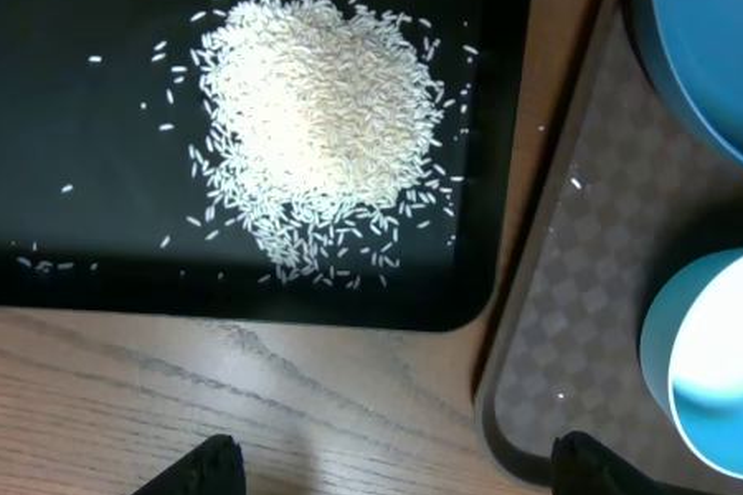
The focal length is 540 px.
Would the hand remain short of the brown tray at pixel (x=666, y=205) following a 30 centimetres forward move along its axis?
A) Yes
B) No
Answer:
B
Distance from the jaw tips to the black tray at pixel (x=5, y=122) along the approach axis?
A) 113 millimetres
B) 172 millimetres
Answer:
B
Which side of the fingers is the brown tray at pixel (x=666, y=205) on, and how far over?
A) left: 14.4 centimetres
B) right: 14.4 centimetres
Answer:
B
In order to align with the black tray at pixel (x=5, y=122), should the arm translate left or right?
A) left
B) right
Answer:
A
